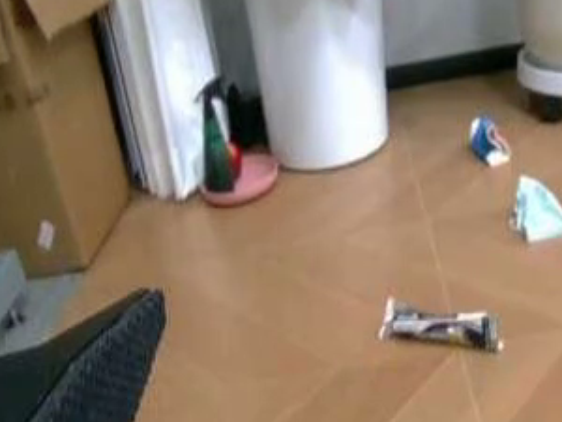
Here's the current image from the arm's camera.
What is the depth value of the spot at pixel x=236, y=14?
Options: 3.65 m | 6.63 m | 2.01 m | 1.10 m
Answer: 2.01 m
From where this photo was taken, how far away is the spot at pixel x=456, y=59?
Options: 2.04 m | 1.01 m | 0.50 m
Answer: 2.04 m
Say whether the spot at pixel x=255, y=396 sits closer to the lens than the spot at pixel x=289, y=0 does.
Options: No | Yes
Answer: Yes
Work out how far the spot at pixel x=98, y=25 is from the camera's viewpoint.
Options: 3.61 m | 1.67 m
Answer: 1.67 m
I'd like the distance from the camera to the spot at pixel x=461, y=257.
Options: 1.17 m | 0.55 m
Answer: 1.17 m
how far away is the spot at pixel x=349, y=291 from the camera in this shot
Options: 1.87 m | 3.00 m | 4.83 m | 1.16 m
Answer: 1.16 m
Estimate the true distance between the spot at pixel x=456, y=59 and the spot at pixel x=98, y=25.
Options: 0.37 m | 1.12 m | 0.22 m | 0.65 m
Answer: 1.12 m
